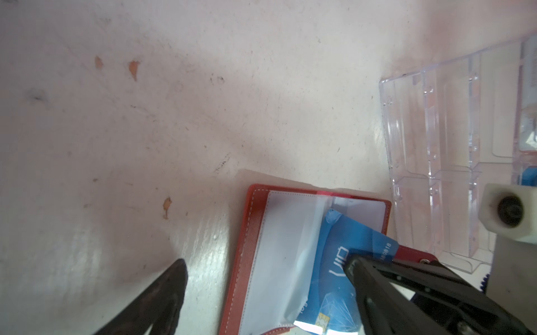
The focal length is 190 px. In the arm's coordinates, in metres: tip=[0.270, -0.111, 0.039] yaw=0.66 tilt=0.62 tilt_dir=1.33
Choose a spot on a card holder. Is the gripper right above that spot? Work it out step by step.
Card holder: pixel (251, 232)
Where the gripper would land: (248, 248)
Offset right in the picture: about 0.001 m
Offset up in the picture: about 0.009 m
Picture right, in the arm's axes = (cos(yaw), sin(yaw)) = (cos(0.66), sin(0.66)) = (0.790, 0.613)
Picture up, in the arm's axes = (-sin(yaw), cos(yaw)) = (-0.613, 0.790)
Move = offset right * picture right + offset up * picture up = 0.001 * (0.790, 0.613) + 0.009 * (-0.613, 0.790) = (-0.005, 0.008) m
Goal = tip + move = (0.270, -0.111) + (-0.005, 0.008) = (0.265, -0.103) m
Distance to move = sqrt((-0.005)^2 + 0.008^2) = 0.009 m
Lined up (within 0.02 m)? 0.009 < 0.02, so yes
